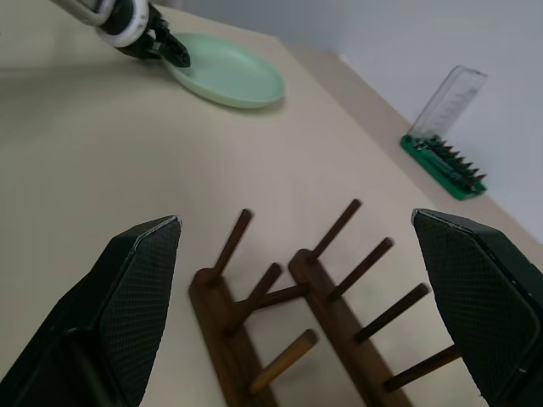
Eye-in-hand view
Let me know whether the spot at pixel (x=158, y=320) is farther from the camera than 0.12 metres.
No
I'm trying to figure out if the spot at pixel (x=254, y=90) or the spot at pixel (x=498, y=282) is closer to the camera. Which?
spot at pixel (x=498, y=282)
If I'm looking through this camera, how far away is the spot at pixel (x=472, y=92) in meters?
0.618
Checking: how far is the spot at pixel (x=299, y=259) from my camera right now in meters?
0.297
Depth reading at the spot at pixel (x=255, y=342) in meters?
0.242
